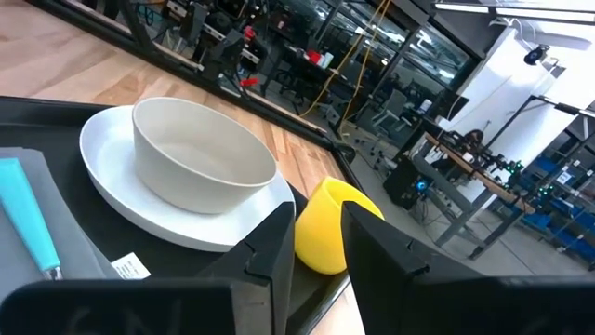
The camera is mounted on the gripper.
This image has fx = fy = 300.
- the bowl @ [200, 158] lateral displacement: 0.14 m left.
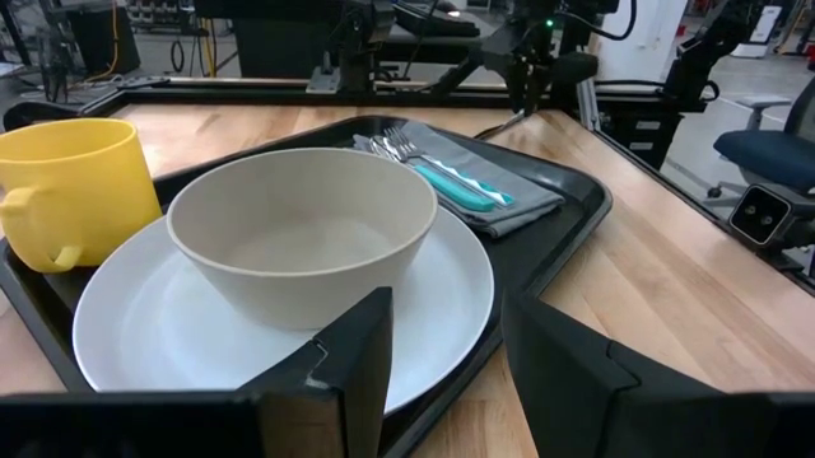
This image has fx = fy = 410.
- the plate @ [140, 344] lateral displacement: 0.17 m left.
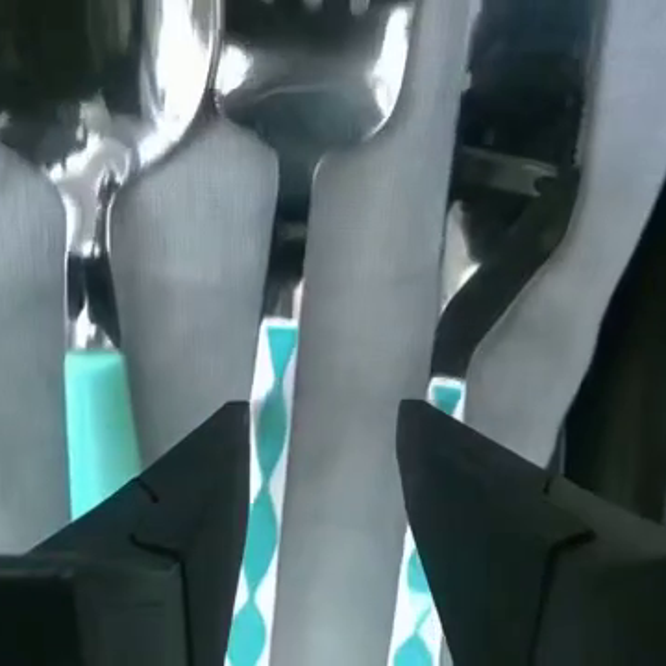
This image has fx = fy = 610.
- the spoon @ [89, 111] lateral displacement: 0.04 m left.
